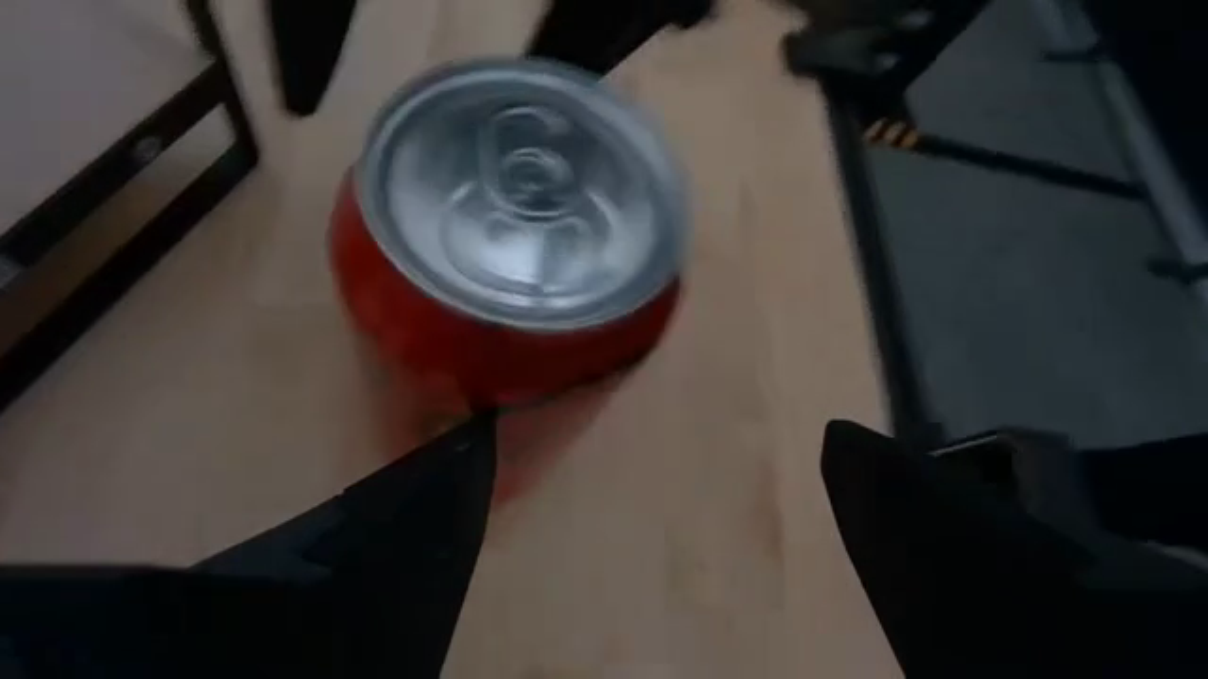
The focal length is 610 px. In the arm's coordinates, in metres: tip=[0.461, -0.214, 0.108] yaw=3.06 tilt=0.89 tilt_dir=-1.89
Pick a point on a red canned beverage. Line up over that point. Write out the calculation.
Red canned beverage: pixel (510, 219)
Where the gripper would land: (553, 555)
Offset right in the image: about -0.032 m
Offset up in the image: about 0.032 m
Image right, in the arm's axes = (cos(yaw), sin(yaw)) = (cos(3.06), sin(3.06)) = (-0.997, 0.082)
Image up, in the arm's axes = (-sin(yaw), cos(yaw)) = (-0.082, -0.997)
Move = offset right * image right + offset up * image up = -0.032 * (-0.997, 0.082) + 0.032 * (-0.082, -0.997) = (0.029, -0.035) m
New position = tip + move = (0.461, -0.214) + (0.029, -0.035) = (0.490, -0.249) m
Length of the move = sqrt(0.029^2 + (-0.035)^2) = 0.045 m
Lined up already (within 0.02 m)? 0.045 >= 0.02, so no
